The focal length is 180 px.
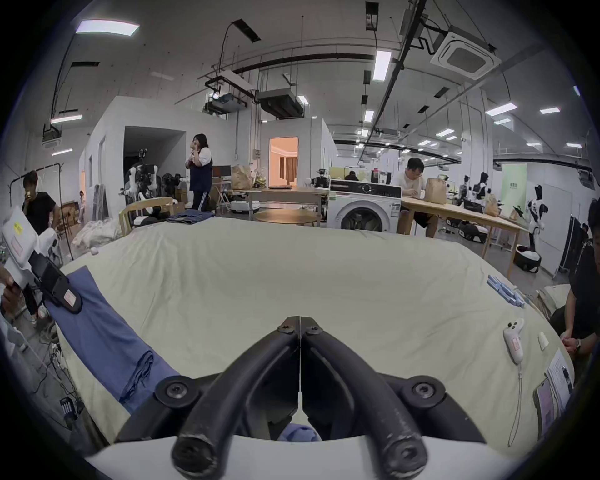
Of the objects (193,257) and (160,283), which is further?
(193,257)

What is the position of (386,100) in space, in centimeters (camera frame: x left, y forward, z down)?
(-270.7, 400.1, -437.9)

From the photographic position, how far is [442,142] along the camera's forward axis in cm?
545.8

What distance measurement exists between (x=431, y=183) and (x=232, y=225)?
1793mm

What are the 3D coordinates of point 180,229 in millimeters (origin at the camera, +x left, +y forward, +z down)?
(665, 842, -57)

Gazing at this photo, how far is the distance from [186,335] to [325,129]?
7.268m

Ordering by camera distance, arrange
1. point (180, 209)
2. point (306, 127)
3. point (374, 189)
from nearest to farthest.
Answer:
point (374, 189)
point (180, 209)
point (306, 127)

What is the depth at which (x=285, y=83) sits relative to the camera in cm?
516.0

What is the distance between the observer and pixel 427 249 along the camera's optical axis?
0.716 meters

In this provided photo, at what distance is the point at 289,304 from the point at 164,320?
11.19 inches

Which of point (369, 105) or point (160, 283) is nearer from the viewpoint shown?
point (160, 283)

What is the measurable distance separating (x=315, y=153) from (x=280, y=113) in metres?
1.866

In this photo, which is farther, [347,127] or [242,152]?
[347,127]

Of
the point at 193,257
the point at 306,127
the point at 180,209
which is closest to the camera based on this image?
the point at 193,257

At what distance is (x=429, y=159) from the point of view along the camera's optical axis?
5.946m

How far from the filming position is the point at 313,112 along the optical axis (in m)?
6.632

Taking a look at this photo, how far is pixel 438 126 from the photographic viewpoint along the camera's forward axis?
16.717 ft

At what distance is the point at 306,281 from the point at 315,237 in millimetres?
405

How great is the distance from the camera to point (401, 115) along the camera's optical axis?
5.912 meters

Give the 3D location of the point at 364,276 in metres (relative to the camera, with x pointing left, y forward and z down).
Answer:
(-0.194, 0.504, 0.108)

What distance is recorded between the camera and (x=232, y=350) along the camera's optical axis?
0.250 meters

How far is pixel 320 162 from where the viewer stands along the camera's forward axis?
5.837 meters

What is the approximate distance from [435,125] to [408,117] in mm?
1278
